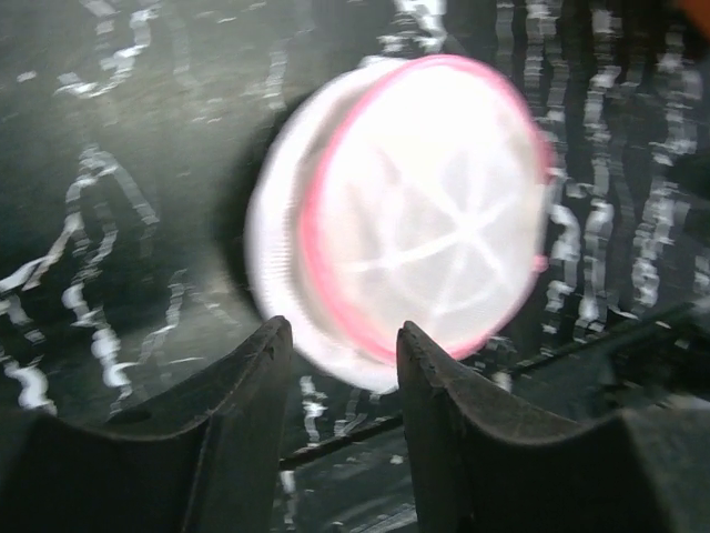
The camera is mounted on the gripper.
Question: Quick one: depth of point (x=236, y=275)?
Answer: Approximately 24.6 cm

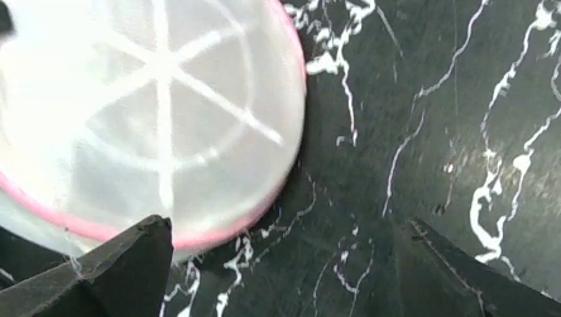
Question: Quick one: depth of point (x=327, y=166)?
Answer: Approximately 27.8 cm

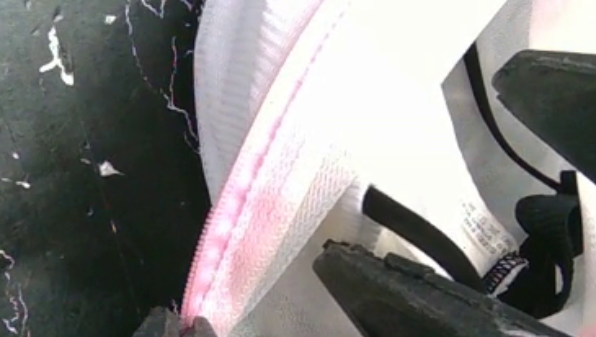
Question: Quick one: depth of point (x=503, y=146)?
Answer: Approximately 23.0 cm

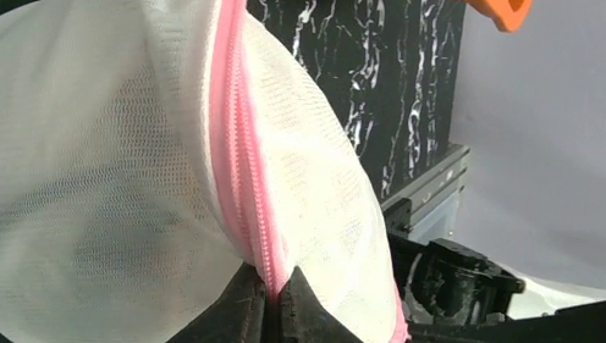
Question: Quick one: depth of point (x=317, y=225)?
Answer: Approximately 15.0 cm

